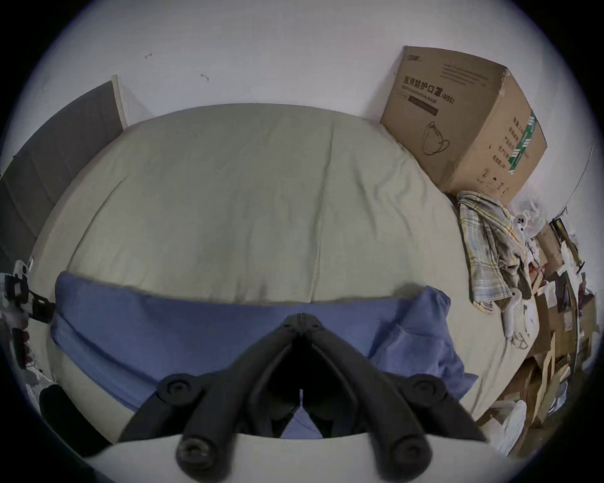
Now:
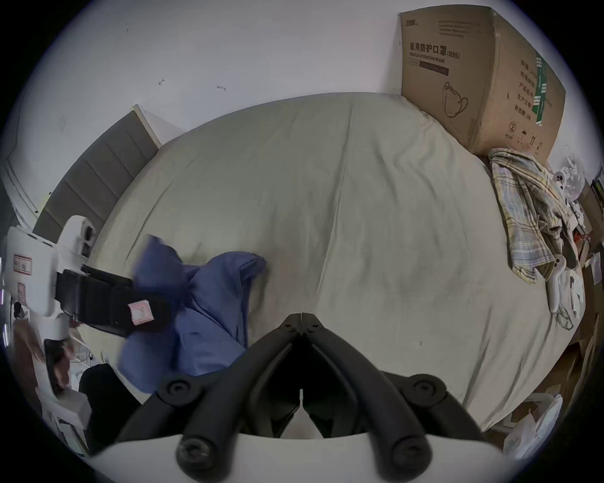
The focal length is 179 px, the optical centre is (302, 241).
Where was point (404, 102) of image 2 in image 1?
[383, 130]
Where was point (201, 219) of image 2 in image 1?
[162, 226]
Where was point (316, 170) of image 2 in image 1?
[297, 190]
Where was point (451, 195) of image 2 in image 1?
[424, 233]
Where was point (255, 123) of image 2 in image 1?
[232, 123]
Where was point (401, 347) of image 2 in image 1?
hidden
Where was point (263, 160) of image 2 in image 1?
[238, 167]
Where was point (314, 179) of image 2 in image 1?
[295, 200]
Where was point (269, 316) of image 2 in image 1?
hidden
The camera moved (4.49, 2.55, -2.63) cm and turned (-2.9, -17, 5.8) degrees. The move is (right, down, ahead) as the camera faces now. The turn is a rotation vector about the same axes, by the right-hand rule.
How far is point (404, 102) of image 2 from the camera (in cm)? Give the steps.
Match in image 1: (383, 130)
Lens distortion: too large to triangulate
Depth by eye ≈ 54.3 cm
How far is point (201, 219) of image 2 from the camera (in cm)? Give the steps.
Match in image 1: (162, 226)
Lens distortion: too large to triangulate
Depth by eye ≈ 31.6 cm
